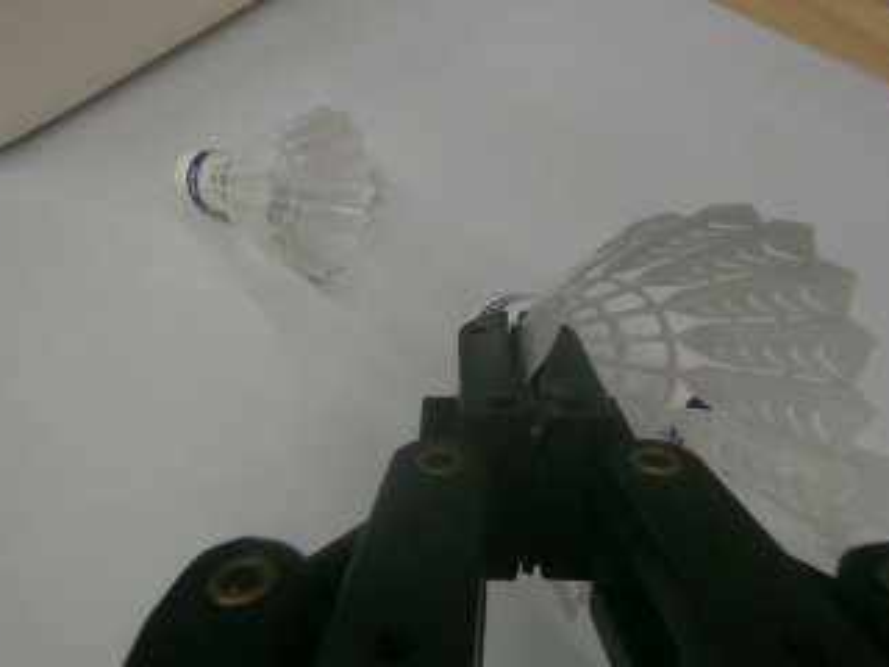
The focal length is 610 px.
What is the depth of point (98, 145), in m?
0.285
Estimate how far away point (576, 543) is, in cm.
7.7
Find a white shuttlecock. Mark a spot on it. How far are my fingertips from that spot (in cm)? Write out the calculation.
Where the fingertips would meet: pixel (499, 367), depth: about 11.2 cm
White shuttlecock: pixel (304, 201), depth: about 26.1 cm
Ahead = object depth - fingertip depth = 26.1 - 11.2 = 14.9 cm
Right of the fingertips: about -7.3 cm
Down from the fingertips: about -6.3 cm
Straight-line distance = sqrt(ahead^2 + right^2 + down^2) = sqrt(14.9^2 + (-7.3)^2 + (-6.3)^2) = 17.7 cm
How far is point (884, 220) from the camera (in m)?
0.259
